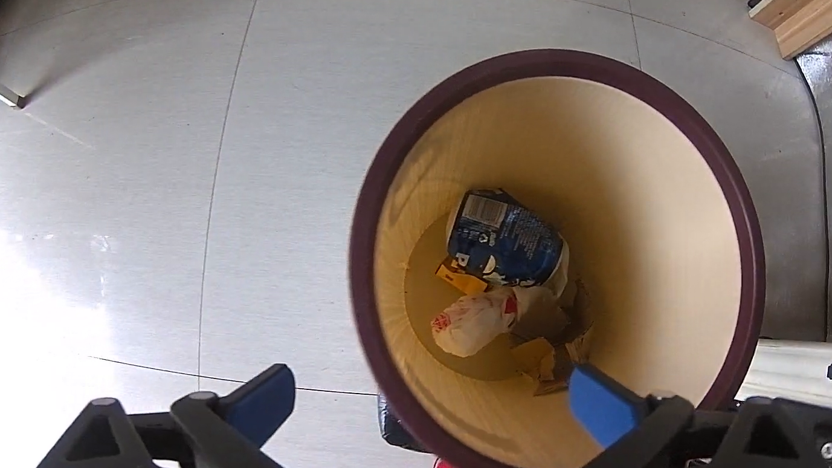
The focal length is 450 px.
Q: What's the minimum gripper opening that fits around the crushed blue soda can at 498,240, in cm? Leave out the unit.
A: 10.6
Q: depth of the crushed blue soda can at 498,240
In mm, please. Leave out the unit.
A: 404
